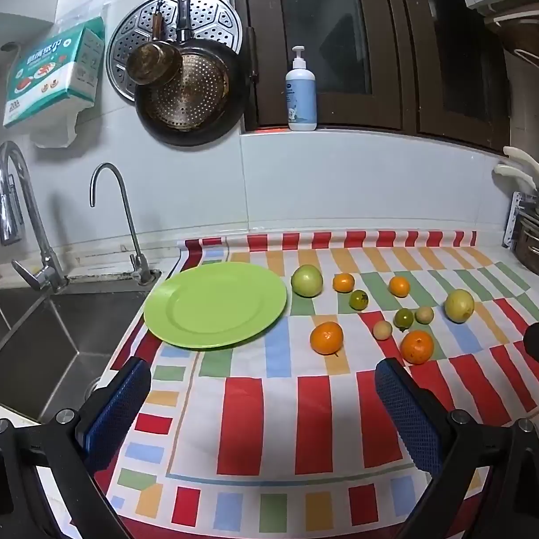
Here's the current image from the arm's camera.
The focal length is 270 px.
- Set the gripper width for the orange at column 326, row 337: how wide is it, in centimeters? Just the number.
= 4.1
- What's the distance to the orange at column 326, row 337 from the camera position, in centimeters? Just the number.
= 30.3
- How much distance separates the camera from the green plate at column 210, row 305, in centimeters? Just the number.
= 41.6
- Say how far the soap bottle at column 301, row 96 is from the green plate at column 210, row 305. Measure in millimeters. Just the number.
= 428
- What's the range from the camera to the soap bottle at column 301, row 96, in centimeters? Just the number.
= 43.5
